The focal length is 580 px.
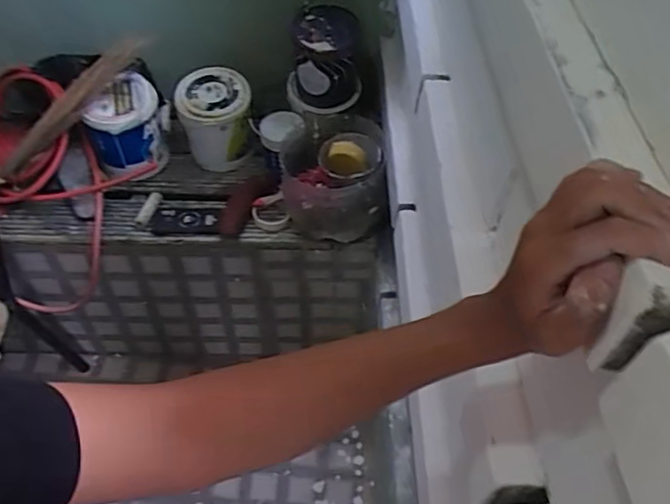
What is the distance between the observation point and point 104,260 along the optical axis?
1345 mm

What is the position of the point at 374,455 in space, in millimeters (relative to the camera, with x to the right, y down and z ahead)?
(107, 551, 1564)

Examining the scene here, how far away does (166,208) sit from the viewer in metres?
1.354

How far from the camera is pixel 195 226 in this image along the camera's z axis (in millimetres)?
1335

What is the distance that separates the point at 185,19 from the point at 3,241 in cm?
62.9

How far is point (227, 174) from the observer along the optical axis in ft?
4.759

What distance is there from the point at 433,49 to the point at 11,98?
0.997 m

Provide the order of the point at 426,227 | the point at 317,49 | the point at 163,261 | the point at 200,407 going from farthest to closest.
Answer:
the point at 163,261 > the point at 317,49 > the point at 426,227 > the point at 200,407

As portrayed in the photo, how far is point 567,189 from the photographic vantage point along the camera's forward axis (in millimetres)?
325

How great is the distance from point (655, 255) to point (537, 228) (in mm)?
64

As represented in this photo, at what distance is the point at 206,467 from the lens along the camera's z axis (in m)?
0.401

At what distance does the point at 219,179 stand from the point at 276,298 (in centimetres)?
34.1

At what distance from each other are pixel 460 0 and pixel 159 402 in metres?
0.972

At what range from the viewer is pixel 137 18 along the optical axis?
123.5cm

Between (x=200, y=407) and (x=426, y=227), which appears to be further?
(x=426, y=227)

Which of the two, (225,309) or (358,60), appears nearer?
(358,60)

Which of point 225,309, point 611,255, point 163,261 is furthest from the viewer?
point 225,309

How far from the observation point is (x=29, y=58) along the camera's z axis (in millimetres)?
1387

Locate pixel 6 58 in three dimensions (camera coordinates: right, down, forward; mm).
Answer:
(-773, -456, 1360)

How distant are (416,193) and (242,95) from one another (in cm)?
46.1

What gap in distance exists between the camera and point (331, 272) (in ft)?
4.710

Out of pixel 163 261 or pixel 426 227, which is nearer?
pixel 426 227

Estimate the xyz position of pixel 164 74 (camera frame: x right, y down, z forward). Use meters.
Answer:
(-0.403, -0.418, 1.365)
